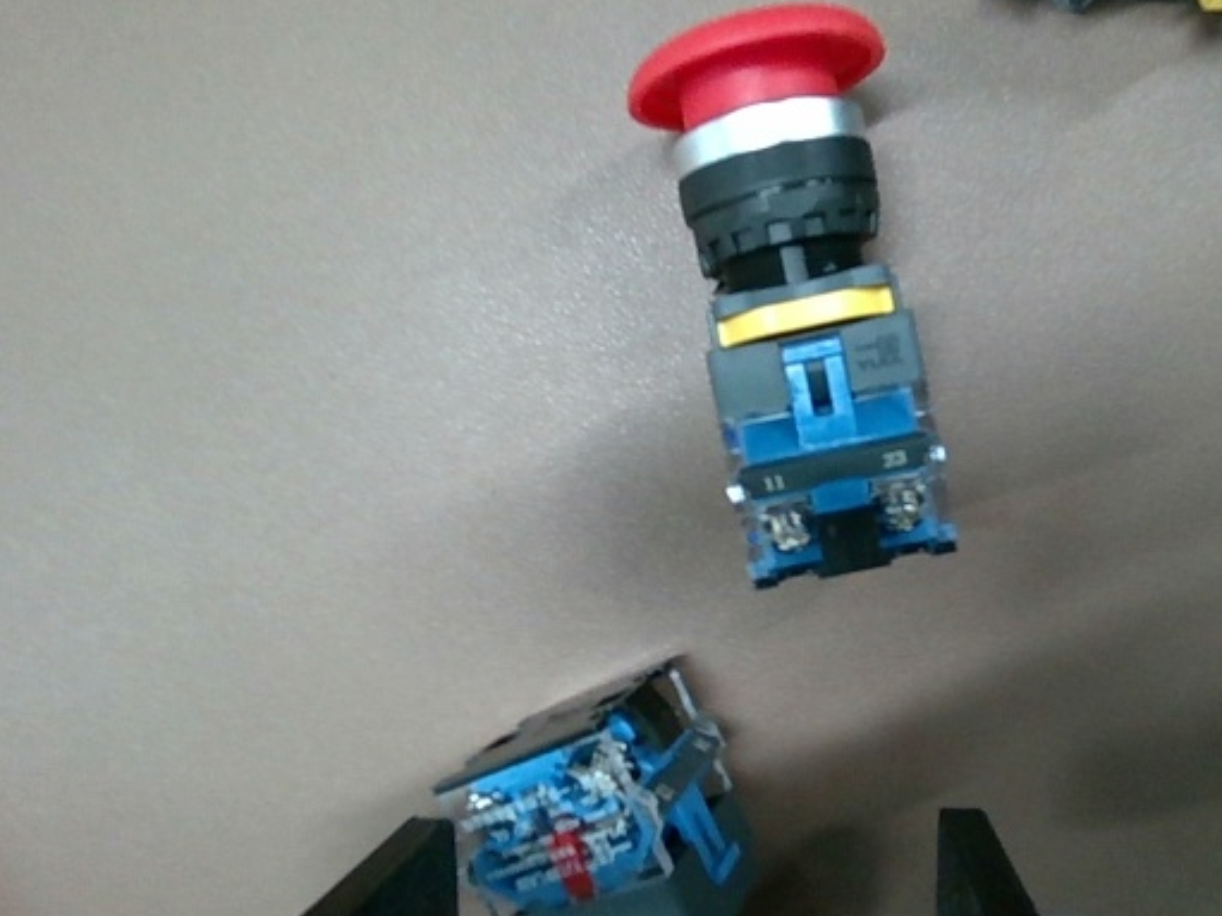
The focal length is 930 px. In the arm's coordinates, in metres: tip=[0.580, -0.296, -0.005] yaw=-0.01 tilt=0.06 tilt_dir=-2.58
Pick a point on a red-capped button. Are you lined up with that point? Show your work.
Red-capped button: at (742, 58)
Spot straight below the gripper: (695, 836)
Gap right in the picture ≈ 0.013 m
Gap up in the picture ≈ 0.124 m
Picture right, in the arm's axes = (cos(yaw), sin(yaw)) = (cos(-0.01), sin(-0.01)) = (1.000, -0.010)
Picture up, in the arm's axes = (-sin(yaw), cos(yaw)) = (0.010, 1.000)
Move = gap right × picture right + gap up × picture up = 0.013 × (1.000, -0.010) + 0.124 × (0.010, 1.000) = (0.014, 0.124) m
New position = tip + move = (0.580, -0.296) + (0.014, 0.124) = (0.594, -0.172) m
Distance to move = √(0.014² + 0.124²) = 0.125 m
Lined up (within 0.02 m)? 0.125 ≥ 0.02, so no
